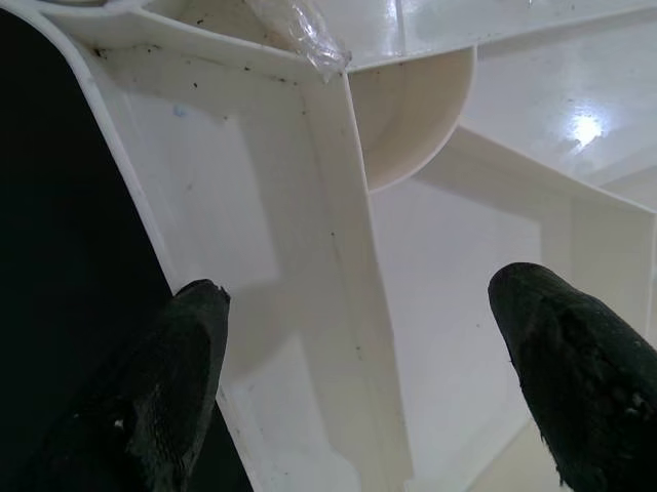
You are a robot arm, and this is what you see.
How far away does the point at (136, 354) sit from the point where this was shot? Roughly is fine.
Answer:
7 centimeters from the camera.
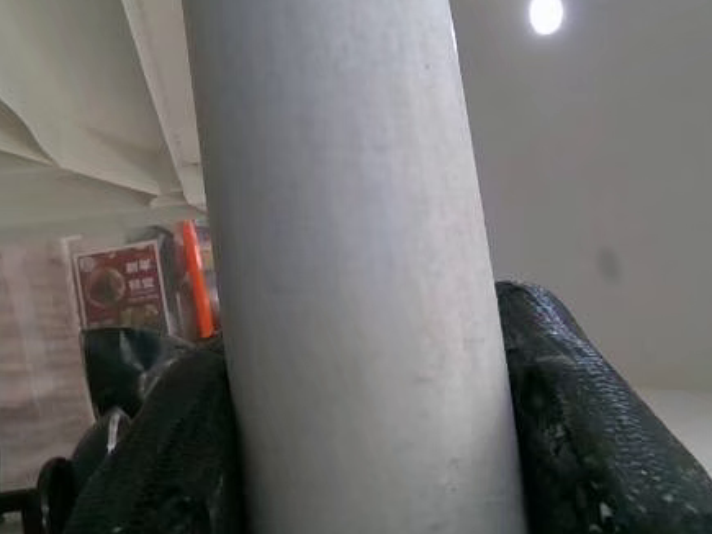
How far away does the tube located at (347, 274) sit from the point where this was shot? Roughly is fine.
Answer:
7 centimeters from the camera.
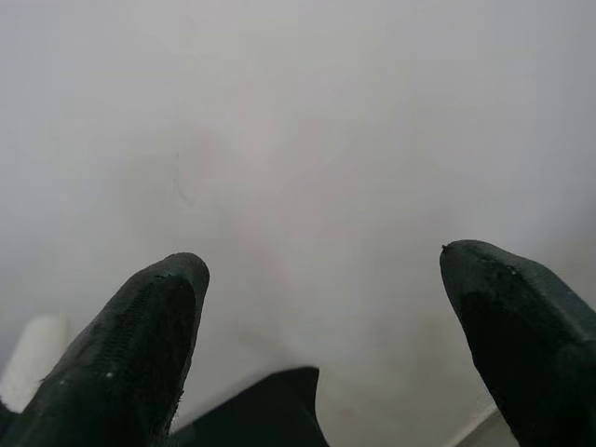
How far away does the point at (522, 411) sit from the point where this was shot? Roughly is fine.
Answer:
7 centimeters from the camera.
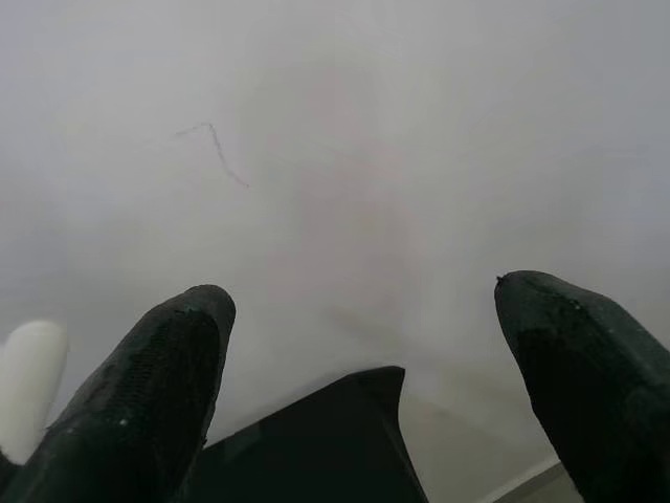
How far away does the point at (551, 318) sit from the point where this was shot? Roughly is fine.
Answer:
8 centimeters from the camera.
